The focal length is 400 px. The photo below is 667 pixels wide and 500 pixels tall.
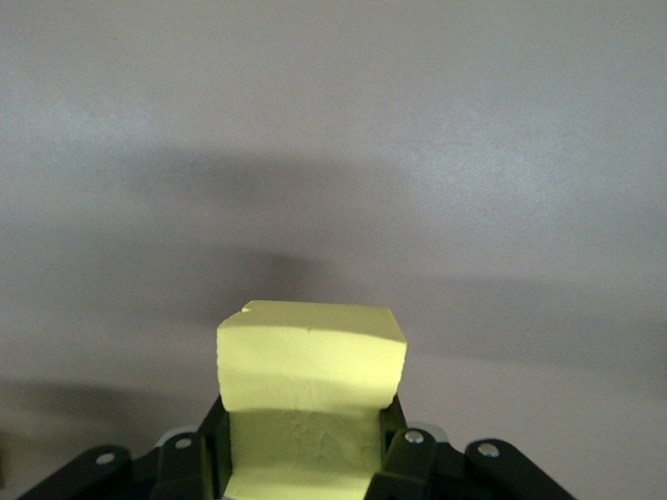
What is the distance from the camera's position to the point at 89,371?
334 millimetres

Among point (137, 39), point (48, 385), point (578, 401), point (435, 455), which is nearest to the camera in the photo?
point (435, 455)

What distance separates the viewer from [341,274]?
300mm

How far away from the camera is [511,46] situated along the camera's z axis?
26.1 centimetres

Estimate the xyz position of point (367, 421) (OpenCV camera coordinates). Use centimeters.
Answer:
(1.0, 5.3, 12.6)

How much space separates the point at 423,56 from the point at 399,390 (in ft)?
0.794

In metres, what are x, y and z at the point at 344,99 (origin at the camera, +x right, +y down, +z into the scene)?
(0.006, -0.105, 0.276)

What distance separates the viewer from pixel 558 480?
1.033ft

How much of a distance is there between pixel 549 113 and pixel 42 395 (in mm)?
456

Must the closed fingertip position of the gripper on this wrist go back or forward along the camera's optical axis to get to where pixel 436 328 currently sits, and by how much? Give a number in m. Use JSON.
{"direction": "forward", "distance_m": 0.137}

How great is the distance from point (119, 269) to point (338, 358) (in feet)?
0.844

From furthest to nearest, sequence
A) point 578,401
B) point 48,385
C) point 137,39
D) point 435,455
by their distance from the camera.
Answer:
point 48,385 → point 578,401 → point 137,39 → point 435,455

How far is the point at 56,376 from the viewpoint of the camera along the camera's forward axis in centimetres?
33.8

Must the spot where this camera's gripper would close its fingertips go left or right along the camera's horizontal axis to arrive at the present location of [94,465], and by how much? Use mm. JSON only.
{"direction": "left", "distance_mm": 50}

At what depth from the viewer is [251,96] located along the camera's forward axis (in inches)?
11.06

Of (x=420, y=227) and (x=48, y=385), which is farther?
(x=48, y=385)

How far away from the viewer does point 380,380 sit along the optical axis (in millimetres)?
125

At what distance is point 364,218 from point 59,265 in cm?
24.4

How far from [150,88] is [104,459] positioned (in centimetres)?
26.1

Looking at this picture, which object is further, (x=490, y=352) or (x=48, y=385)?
(x=48, y=385)

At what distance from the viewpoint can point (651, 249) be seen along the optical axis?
0.911 feet

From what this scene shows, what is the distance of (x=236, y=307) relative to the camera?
0.312 metres

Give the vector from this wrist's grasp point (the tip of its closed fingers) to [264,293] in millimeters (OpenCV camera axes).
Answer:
(-44, -28, 144)

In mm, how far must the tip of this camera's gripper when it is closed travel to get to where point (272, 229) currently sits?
158

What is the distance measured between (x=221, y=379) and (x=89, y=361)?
0.893 feet

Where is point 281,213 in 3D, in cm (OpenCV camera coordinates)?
(-4.0, -2.8, 29.5)

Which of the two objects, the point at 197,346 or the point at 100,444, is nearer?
the point at 197,346
